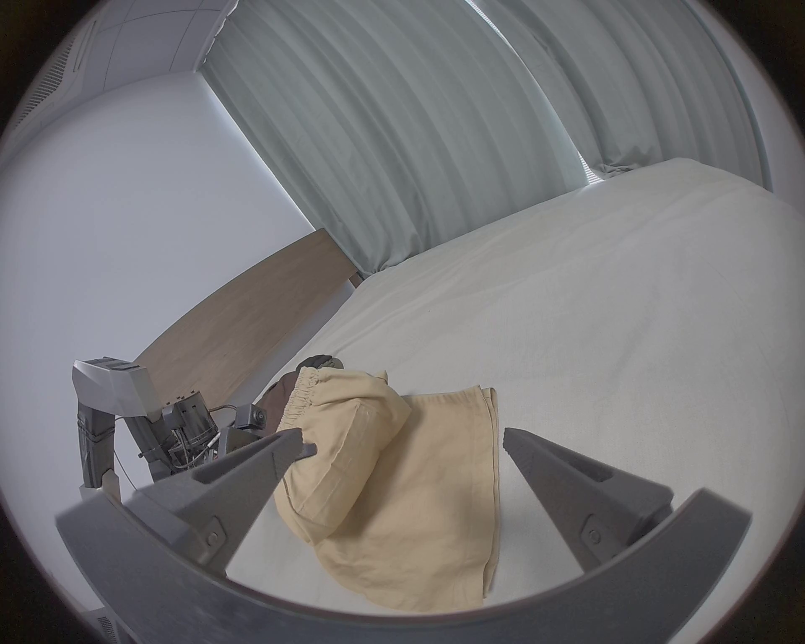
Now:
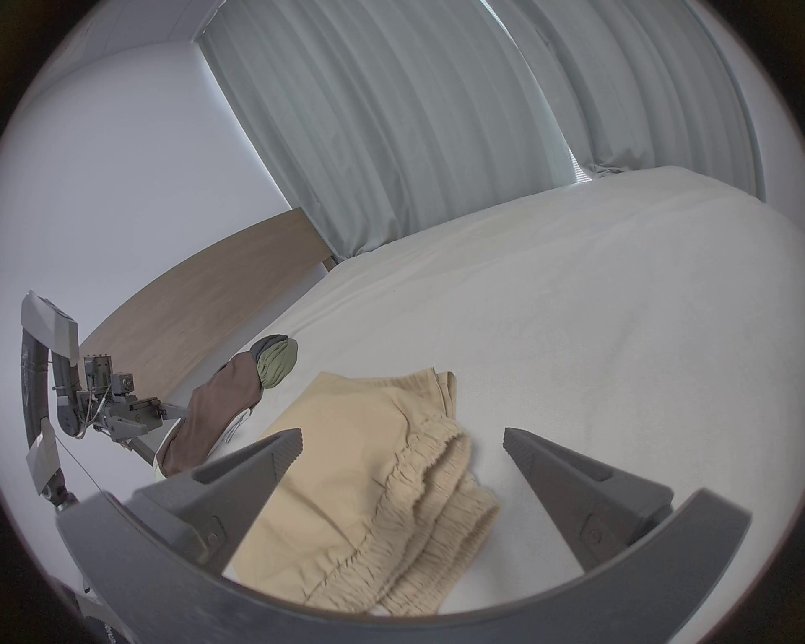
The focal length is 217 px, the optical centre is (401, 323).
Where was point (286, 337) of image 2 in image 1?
[330, 357]
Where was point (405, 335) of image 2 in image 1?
[447, 355]
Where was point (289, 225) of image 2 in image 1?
[315, 246]
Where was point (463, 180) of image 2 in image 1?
[479, 192]
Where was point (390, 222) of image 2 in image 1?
[412, 237]
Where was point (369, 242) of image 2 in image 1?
[392, 257]
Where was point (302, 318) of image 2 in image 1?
[341, 338]
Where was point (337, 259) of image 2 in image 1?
[363, 275]
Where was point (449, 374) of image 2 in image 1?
[491, 389]
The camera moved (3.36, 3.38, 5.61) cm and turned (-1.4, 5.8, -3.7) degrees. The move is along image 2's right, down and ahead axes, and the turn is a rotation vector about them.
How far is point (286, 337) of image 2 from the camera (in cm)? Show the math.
In image 1: (330, 357)
Lens distortion: too large to triangulate
Depth by eye ≈ 55.0 cm
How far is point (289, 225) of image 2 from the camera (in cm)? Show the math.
In image 1: (315, 246)
Lens distortion: too large to triangulate
Depth by eye ≈ 114.6 cm
